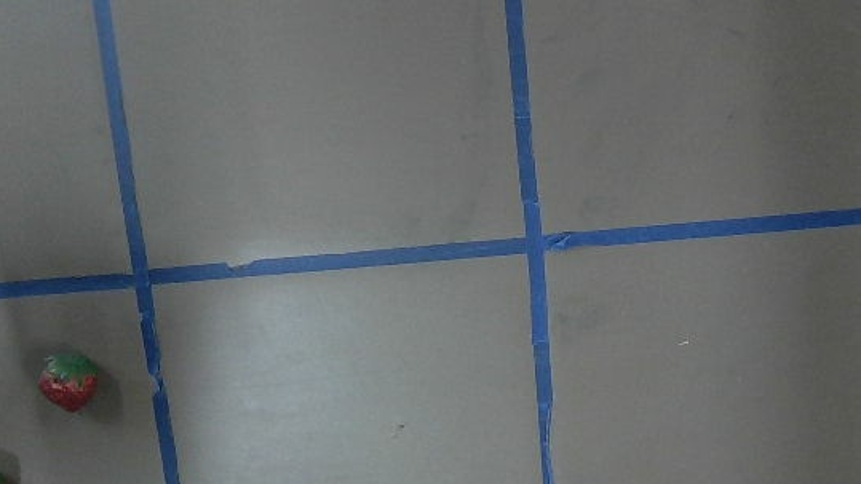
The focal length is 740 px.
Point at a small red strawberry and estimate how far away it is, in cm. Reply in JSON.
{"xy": [67, 382], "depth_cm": 43.9}
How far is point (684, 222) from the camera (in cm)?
45.4
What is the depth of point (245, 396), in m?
0.469
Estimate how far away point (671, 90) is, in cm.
44.3
